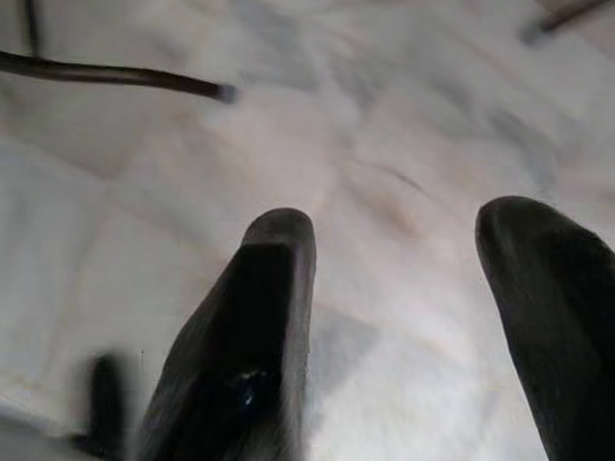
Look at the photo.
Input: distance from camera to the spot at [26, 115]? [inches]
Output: The depth is 31.4in.
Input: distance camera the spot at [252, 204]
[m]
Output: I'd estimate 0.661m.
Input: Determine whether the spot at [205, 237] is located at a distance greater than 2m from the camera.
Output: nope
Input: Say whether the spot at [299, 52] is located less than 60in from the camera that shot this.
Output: yep
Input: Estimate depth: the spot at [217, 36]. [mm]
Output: 771mm or so.
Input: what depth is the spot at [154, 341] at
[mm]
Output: 633mm or so.
